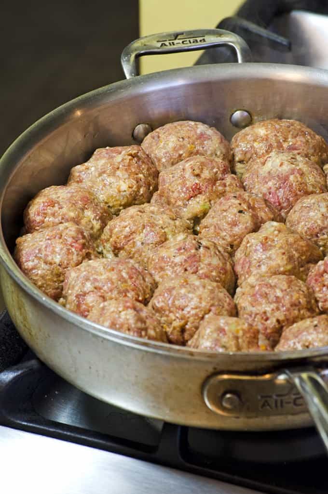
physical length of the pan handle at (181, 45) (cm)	10
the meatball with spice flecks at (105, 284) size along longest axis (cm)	6
